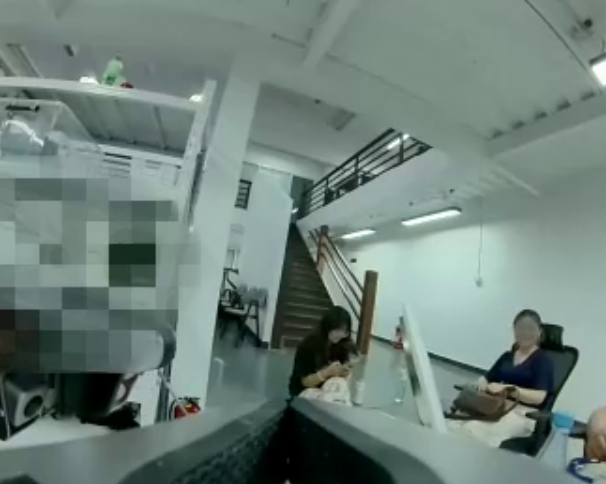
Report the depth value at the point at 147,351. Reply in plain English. Roughly 0.4 ft.
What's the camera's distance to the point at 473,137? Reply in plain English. Close to 8.3 ft.
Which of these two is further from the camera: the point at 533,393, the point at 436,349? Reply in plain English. The point at 436,349.
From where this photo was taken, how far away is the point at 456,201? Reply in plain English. The depth is 14.1 ft.
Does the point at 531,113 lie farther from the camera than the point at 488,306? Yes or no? no
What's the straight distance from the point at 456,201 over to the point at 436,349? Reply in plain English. I'd say 8.0 ft.
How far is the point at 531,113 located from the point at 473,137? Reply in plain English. Somewhere around 2.0 ft.
